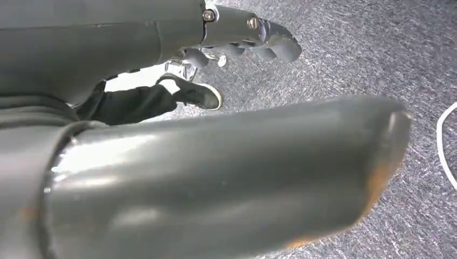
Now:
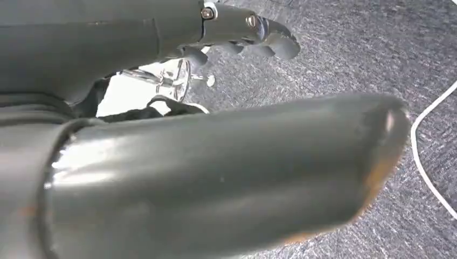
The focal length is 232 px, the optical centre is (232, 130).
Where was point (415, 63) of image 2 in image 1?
[448, 51]
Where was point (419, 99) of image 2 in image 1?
[449, 90]
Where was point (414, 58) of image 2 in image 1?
[448, 44]
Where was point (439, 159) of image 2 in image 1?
out of view
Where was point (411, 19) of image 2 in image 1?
out of view
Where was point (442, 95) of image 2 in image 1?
out of view
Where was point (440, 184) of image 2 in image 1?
out of view
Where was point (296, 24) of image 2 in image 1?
[317, 4]
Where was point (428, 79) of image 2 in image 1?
out of view
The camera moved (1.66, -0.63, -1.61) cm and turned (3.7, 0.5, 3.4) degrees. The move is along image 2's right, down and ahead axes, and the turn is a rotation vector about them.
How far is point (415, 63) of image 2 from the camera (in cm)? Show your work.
Match in image 1: (448, 51)
Lens distortion: small
Without the rotation = (448, 51) rotated by (-3.7, -0.5, -3.4) degrees = (435, 56)
Shift in x = 435 − 415 = 20 px
Pixels from centre = 435 − 232 = 203 px
Depth = (focal length × move right − pixels from centre × move ahead) / shift = (232 × 1.66 − 203 × (-1.61)) / 20 = (385.12 − (-326.83)) / 20 = 711.95 / 20 = 35.6 cm
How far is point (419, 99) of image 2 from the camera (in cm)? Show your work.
Match in image 1: (449, 90)
Lens distortion: small
Without the rotation = (449, 90) rotated by (-3.7, -0.5, -3.4) degrees = (441, 93)
Shift in x = 441 − 419 = 22 px
Pixels from centre = 441 − 232 = 209 px
Depth = (focal length × move right − pixels from centre × move ahead) / shift = (232 × 1.66 − 209 × (-1.61)) / 22 = (385.12 − (-336.49)) / 22 = 721.61 / 22 = 32.8 cm
